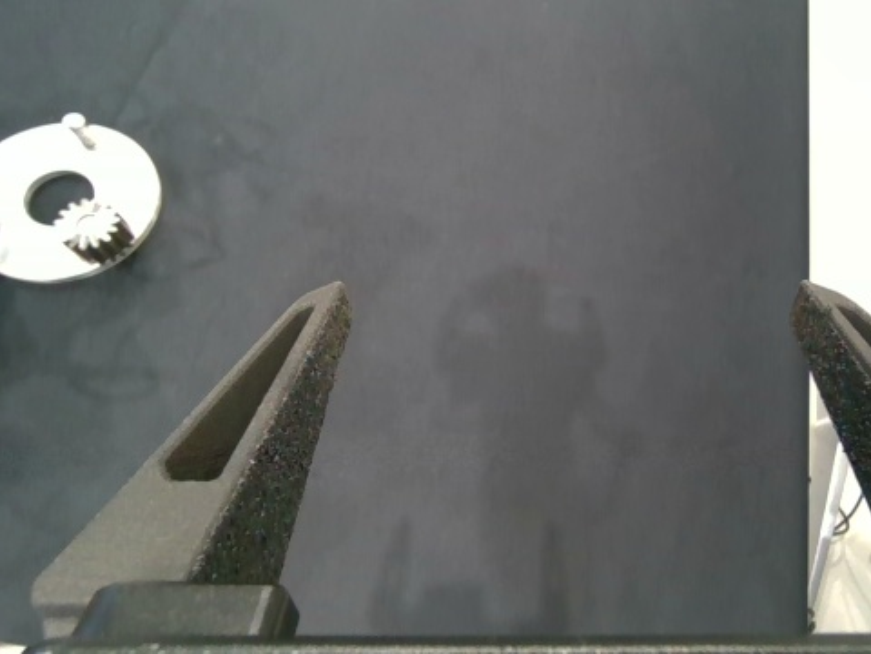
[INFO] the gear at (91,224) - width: 48 mm
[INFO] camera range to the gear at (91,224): 429 mm
